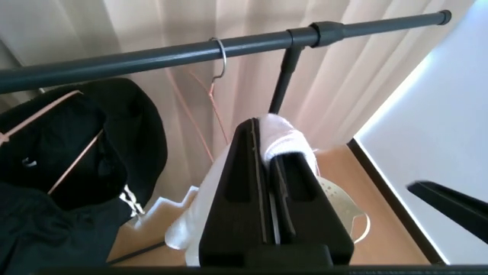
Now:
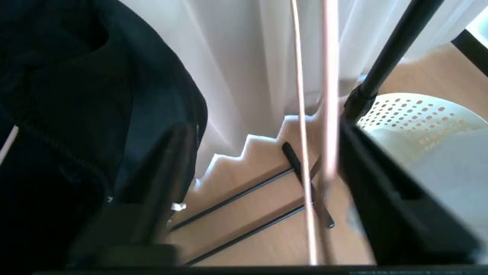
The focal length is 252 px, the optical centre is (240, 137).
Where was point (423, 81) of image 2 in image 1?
[328, 169]
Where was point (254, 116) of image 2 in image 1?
[198, 173]
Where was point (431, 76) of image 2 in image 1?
[333, 167]
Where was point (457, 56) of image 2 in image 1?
[350, 156]
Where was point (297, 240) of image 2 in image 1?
out of view
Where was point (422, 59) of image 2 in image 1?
[328, 153]
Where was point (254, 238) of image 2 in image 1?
out of view
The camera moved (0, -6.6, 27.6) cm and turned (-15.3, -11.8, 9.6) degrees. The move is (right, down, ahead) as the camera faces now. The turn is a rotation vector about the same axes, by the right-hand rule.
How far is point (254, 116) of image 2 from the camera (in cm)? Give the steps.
In image 1: (198, 173)
Lens distortion: small
Without the rotation = (198, 173) rotated by (15.3, 11.8, -9.6) degrees = (251, 107)
Parallax in y = 107 − 116 = -9 px, too small to triangulate
Depth by eye ≈ 105.2 cm
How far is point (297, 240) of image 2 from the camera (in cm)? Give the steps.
In image 1: out of view, so can't triangulate
Depth by eye ≈ 107.6 cm
